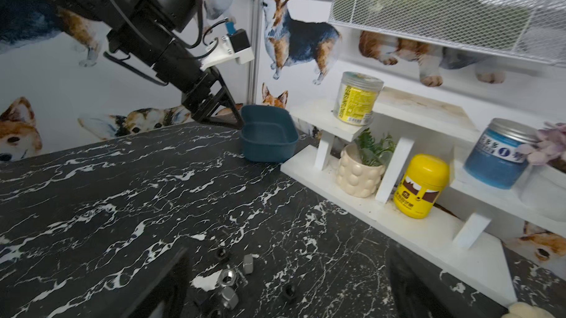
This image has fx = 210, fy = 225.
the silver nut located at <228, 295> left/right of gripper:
Left.
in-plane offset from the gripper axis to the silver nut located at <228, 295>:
Left by 0.079 m; down by 0.200 m.
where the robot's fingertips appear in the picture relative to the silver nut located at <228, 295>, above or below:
Above.
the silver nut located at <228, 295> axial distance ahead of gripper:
0.092 m.
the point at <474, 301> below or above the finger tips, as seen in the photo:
Below.
